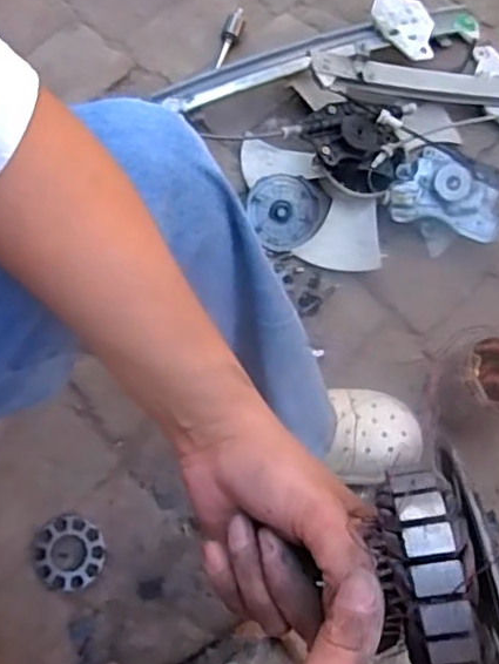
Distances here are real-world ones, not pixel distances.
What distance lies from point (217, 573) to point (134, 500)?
1.615ft

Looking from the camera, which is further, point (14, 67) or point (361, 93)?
point (361, 93)

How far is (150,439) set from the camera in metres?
0.800

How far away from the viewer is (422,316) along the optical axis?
0.898 metres

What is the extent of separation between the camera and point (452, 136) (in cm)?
95.6

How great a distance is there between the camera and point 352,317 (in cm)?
88.6

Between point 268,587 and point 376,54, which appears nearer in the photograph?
point 268,587

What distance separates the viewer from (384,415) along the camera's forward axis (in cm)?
77.6

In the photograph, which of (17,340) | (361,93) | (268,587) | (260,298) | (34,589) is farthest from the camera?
(361,93)

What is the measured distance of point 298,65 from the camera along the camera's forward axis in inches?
36.66

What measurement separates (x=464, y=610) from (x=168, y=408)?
0.156 meters

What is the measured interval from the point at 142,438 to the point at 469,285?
1.517ft

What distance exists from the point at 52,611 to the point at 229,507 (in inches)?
19.69

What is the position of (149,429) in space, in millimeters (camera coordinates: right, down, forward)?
(-117, 115, 802)

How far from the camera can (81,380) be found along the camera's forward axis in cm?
80.9

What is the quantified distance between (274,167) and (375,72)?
17.4 centimetres

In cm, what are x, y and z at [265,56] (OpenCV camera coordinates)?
(2.1, -37.1, 93.7)

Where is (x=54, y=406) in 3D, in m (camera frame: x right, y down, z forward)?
(-0.230, 0.088, 0.801)

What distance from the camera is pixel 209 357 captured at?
13.09 inches

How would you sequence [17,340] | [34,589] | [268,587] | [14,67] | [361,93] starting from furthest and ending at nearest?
[361,93] > [34,589] > [17,340] > [14,67] > [268,587]

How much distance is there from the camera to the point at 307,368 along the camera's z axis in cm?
57.9

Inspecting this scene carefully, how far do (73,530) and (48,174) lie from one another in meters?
0.532

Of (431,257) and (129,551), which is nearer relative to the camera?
(129,551)
